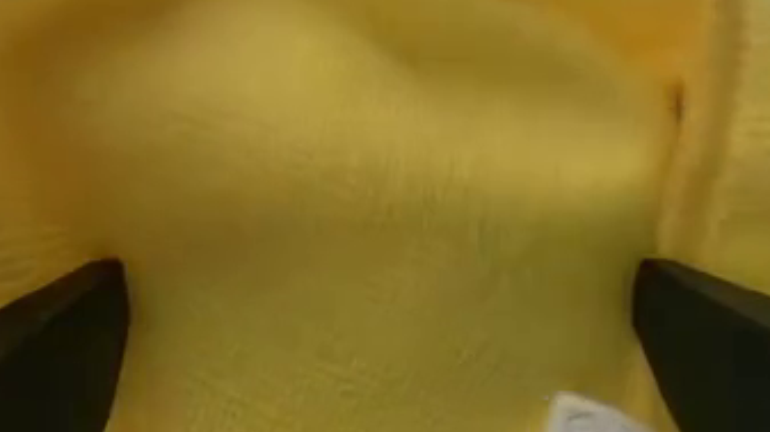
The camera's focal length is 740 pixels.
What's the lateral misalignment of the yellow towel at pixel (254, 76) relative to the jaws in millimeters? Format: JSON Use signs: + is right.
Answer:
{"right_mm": -21}
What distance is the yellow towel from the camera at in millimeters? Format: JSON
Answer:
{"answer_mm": 102}
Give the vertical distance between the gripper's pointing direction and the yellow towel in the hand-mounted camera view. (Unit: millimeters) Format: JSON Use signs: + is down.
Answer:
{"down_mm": -31}
